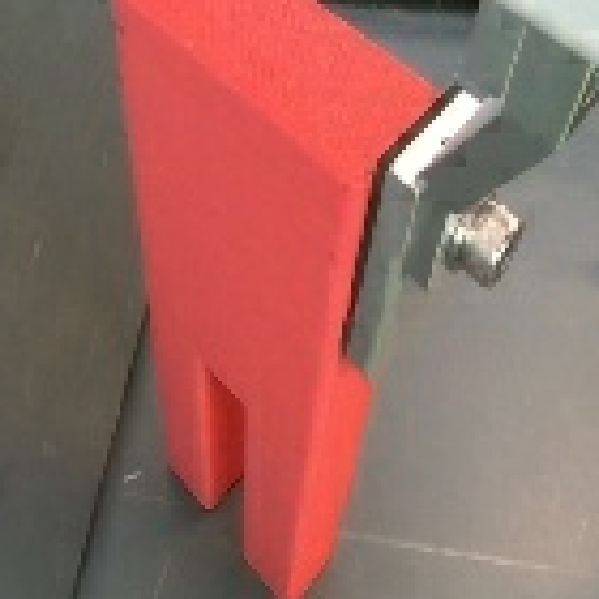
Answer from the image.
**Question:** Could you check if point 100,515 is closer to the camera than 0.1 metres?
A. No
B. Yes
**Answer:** A. No

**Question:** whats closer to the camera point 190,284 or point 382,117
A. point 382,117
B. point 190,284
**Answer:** A. point 382,117

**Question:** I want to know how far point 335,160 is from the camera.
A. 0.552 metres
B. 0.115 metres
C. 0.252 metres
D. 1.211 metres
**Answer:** B. 0.115 metres

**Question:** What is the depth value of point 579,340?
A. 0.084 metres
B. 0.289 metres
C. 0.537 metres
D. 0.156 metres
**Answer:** B. 0.289 metres

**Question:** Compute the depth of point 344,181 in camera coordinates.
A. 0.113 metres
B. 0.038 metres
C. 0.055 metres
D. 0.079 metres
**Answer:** A. 0.113 metres

